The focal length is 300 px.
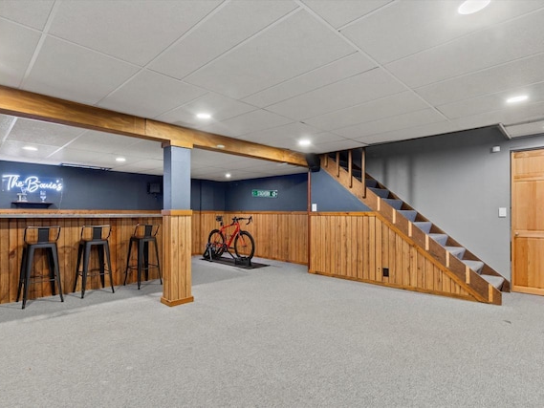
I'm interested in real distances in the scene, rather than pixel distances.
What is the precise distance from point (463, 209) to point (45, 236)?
631 cm

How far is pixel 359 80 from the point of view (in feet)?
8.80

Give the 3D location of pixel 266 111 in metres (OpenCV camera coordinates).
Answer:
(-0.07, -1.06, 3.44)

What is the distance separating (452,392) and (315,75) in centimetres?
254

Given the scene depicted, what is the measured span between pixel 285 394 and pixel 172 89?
2.68m

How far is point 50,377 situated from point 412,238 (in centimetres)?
472

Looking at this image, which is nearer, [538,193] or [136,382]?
[136,382]

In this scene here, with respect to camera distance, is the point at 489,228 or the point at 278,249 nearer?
the point at 489,228

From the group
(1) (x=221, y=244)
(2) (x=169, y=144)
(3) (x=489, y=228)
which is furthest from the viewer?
(1) (x=221, y=244)

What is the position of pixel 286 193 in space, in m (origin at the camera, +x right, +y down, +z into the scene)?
(0.37, -0.28, 7.95)

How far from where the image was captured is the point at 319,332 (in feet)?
9.83

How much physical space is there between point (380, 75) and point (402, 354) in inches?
92.7

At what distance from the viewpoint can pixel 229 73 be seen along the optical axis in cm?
249

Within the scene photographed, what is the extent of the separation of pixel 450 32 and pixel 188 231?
3.40m

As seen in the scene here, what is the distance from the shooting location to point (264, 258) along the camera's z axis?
822cm

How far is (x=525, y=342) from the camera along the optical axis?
286cm

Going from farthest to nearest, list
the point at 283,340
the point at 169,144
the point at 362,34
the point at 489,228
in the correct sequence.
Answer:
the point at 489,228, the point at 169,144, the point at 283,340, the point at 362,34

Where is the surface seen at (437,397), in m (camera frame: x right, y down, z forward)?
(1.07, 1.25, 1.99)

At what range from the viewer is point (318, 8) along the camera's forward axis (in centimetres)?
172

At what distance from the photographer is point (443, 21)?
1874 millimetres

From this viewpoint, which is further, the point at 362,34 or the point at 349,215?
the point at 349,215

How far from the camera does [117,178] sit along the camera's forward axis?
7.73m

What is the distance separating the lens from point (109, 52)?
213 cm
